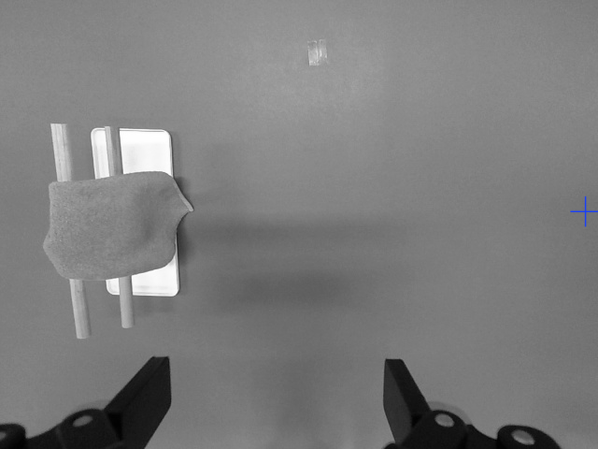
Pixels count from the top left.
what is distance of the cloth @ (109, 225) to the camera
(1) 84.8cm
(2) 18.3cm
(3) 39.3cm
(3) 39.3cm

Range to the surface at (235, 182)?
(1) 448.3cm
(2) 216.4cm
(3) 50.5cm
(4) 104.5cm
(3) 50.5cm

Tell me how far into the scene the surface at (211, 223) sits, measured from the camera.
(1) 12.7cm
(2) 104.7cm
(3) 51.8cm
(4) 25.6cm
(3) 51.8cm

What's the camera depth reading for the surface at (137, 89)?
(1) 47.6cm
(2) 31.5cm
(1) 47.6cm

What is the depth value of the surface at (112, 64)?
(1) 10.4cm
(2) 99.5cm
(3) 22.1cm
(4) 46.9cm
(4) 46.9cm

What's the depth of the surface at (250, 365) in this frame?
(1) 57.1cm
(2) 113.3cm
(1) 57.1cm

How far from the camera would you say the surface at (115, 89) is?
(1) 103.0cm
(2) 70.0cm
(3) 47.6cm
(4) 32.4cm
(3) 47.6cm

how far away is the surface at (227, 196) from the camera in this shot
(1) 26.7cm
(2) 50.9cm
(2) 50.9cm

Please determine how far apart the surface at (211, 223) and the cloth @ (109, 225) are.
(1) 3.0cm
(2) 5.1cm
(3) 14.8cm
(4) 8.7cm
(3) 14.8cm

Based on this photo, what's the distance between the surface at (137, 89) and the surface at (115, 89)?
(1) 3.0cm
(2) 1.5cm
(1) 3.0cm

